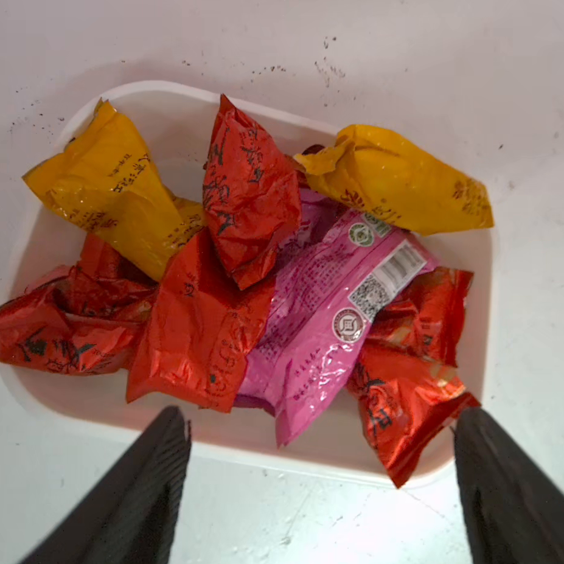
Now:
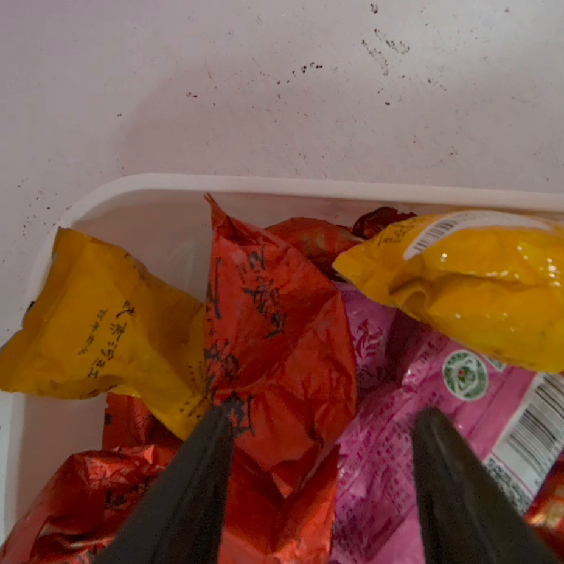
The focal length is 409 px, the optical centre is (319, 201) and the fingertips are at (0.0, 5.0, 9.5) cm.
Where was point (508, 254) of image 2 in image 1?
[396, 142]
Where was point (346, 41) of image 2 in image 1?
[304, 59]
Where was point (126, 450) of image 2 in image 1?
[101, 279]
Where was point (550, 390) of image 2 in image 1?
[406, 252]
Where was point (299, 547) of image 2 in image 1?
[249, 312]
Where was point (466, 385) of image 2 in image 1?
[361, 239]
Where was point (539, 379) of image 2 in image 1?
[401, 246]
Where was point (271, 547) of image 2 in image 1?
[232, 307]
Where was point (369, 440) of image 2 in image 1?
[296, 274]
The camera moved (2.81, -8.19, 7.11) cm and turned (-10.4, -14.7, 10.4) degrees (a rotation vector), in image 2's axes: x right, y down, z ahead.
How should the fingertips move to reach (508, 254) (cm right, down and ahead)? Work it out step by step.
Same point in image 1: (396, 142)
Lens distortion: small
With the camera's turn undone = (396, 142) rotated by (10.4, 14.7, -10.4) degrees = (498, 29)
Shift in y = 29 - 254 = -225 px
Pixels from centre = 29 - 201 = -172 px
Depth = (focal length · move down - pixels from centre · move ahead) / shift = (409 · (-8.19) - (-172) · 7.11) / (-225) = (-3349.71 - (-1222.92)) / (-225) = -2126.79 / (-225) = 9.5 cm
Right of the camera = (x - centre x) · depth / focal length = (508 - 319) · 9.5 / 409 = 4.4 cm
Down from the camera = (y - centre y) · depth / focal length = (254 - 201) · 9.5 / 409 = 1.2 cm
Offset = (right, down, depth) - fingertips = (4.4, 1.2, 9.5) - (0.0, 5.0, 9.5) = (4.4, -3.8, 0.0) cm
Between the fingers? no
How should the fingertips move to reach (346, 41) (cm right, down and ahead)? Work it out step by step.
Same point in image 1: (304, 59)
Lens distortion: small
With the camera's turn undone = (304, 59) rotated by (10.4, 14.7, -10.4) degrees = (378, -38)
Shift in y = -38 - 41 = -79 px
Pixels from centre = -38 - 201 = -239 px
Depth = (focal length · move down - pixels from centre · move ahead) / shift = (409 · (-8.19) - (-239) · 7.11) / (-79) = (-3349.71 - (-1699.29)) / (-79) = -1650.42 / (-79) = 20.9 cm
Right of the camera ≈ 1.4 cm
Down from the camera ≈ -7.7 cm
Offset = (right, down, depth) - fingertips = (1.4, -7.7, 20.9) - (0.0, 5.0, 9.5) = (1.4, -12.7, 11.4) cm
Between the fingers? no
